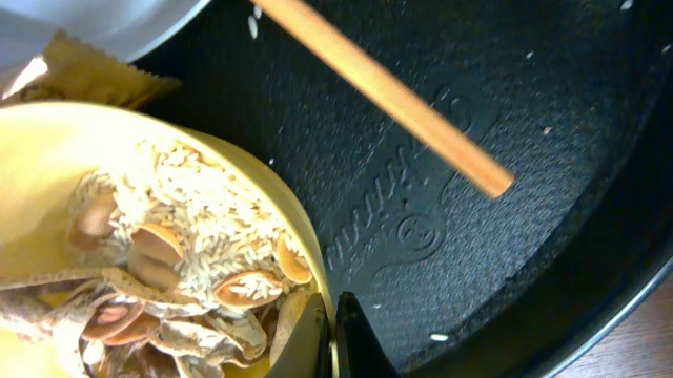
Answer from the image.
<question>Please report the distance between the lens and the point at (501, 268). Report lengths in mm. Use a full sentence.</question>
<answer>Relative to the camera, the point at (501, 268) sits at a depth of 123 mm.</answer>
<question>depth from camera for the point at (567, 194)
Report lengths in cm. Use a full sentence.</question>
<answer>From the lens, the point at (567, 194) is about 11.4 cm away.</answer>
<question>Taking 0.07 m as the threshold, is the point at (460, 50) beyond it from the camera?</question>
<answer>Yes.</answer>
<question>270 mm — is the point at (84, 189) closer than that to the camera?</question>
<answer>Yes.</answer>
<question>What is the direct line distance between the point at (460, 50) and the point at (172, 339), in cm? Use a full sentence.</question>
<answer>The point at (460, 50) and the point at (172, 339) sit about 13.2 cm from each other.</answer>
